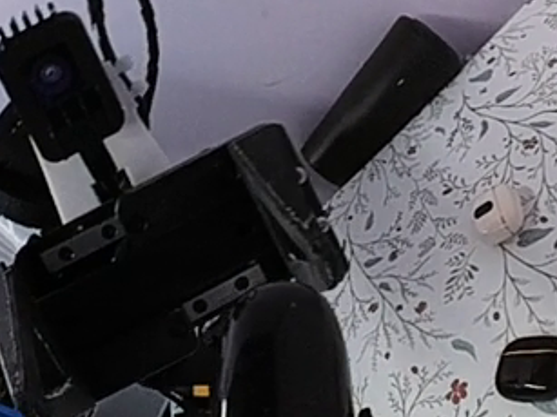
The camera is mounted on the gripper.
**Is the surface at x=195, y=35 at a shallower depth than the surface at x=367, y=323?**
No

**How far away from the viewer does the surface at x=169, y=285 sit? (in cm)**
24.0

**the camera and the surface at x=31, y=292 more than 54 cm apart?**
No

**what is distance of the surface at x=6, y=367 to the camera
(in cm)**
16.9

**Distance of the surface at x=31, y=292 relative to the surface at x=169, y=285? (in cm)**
5.5

